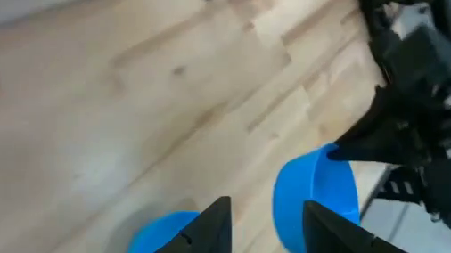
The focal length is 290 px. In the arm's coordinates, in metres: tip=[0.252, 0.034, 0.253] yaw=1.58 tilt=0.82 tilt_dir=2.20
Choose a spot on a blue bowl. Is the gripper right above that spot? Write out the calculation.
Blue bowl: at (159, 231)
Spot straight below the gripper: (92, 194)
Gap right in the picture ≈ 0.069 m
Gap up in the picture ≈ -0.043 m
Picture right, in the arm's axes = (cos(yaw), sin(yaw)) = (cos(1.58), sin(1.58)) = (-0.009, 1.000)
Picture up, in the arm's axes = (-sin(yaw), cos(yaw)) = (-1.000, -0.009)
Move = gap right * picture right + gap up * picture up = 0.069 * (-0.009, 1.000) + (-0.043) * (-1.000, -0.009) = (0.042, 0.069) m
Target = tip + move = (0.252, 0.034) + (0.042, 0.069) = (0.294, 0.103) m
Distance to move = sqrt(0.042^2 + 0.069^2) = 0.081 m
Lined up (within 0.02 m)? 0.081 >= 0.02, so no
